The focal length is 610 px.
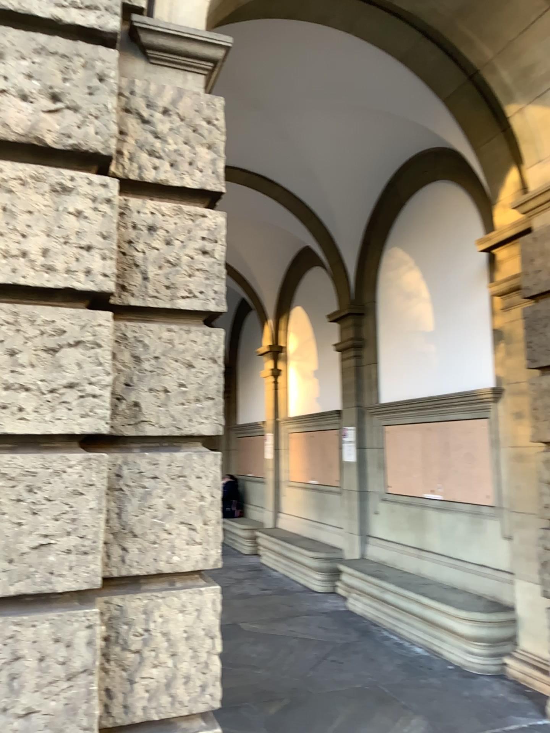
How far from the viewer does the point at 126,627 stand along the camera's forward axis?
217 cm

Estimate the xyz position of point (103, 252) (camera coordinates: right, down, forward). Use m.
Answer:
(-0.62, -0.39, 2.21)

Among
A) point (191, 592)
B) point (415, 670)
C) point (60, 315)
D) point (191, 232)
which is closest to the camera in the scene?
point (60, 315)

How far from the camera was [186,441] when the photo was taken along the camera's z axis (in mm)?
2367

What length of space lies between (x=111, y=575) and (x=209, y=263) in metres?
1.26

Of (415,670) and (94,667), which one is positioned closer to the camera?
(94,667)

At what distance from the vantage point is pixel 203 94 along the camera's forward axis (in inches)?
103

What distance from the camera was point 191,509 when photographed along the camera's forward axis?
7.65ft

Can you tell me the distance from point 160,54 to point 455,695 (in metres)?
4.33

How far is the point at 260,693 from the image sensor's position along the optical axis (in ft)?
14.0

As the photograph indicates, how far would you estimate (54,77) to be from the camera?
221 cm

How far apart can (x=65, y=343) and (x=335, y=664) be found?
3769 mm

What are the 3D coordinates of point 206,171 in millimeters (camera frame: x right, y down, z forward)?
(-281, -777, 2520)

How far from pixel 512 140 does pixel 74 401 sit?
376cm

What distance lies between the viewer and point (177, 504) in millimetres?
2318

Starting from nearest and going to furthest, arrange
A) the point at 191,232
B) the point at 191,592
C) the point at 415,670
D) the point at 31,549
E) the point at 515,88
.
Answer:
the point at 31,549, the point at 191,592, the point at 191,232, the point at 515,88, the point at 415,670

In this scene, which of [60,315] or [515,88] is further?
[515,88]

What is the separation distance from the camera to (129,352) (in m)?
2.34

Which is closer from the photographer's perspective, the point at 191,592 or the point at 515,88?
the point at 191,592

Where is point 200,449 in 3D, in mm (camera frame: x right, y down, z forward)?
(-287, 357, 2373)

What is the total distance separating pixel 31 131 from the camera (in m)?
2.14

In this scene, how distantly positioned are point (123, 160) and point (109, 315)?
2.02 feet

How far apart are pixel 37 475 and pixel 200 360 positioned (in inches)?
29.5
